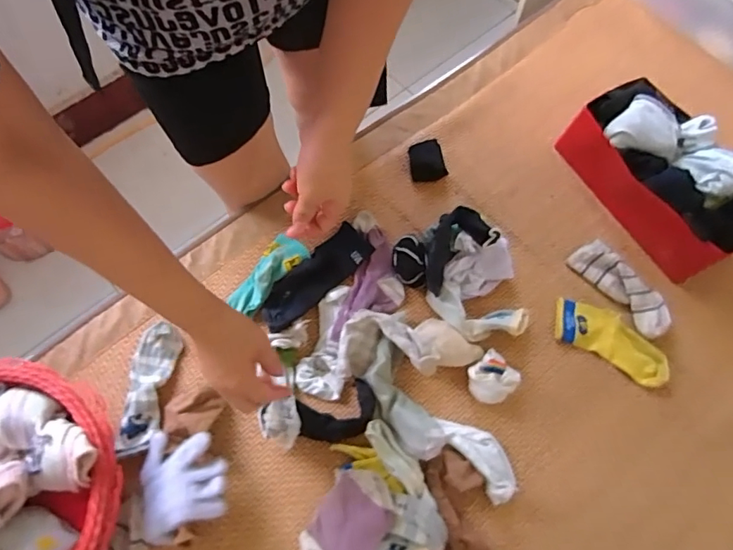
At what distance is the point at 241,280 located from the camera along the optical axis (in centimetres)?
68.4

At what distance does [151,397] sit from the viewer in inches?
22.67

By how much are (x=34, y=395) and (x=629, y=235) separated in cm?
83.6

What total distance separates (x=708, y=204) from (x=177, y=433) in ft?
2.497

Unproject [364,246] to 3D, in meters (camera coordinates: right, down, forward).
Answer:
(-0.006, -0.042, 0.701)

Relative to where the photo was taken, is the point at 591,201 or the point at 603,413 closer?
the point at 603,413

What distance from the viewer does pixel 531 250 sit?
750mm

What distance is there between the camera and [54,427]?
0.479m

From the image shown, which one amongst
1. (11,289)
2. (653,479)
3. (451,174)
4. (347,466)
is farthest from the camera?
(11,289)

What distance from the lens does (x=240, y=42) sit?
0.496m

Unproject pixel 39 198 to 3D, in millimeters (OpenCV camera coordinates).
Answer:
(-240, -56, 331)

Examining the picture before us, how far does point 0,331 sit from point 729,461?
4.811 feet

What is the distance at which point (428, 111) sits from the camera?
32.82 inches

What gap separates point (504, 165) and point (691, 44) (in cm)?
41.6

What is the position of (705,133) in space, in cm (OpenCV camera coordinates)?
(46.6, -19.7, 73.4)

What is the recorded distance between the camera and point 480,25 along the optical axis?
160.0 cm

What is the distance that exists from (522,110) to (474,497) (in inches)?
24.59

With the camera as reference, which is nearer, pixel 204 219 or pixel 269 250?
pixel 269 250

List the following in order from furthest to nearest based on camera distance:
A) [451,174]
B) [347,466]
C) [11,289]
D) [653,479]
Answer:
[11,289], [451,174], [653,479], [347,466]

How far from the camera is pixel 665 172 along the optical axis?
0.724 metres

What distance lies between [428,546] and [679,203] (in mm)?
561

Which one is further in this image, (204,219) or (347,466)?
(204,219)

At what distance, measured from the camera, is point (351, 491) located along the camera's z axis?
0.555 meters
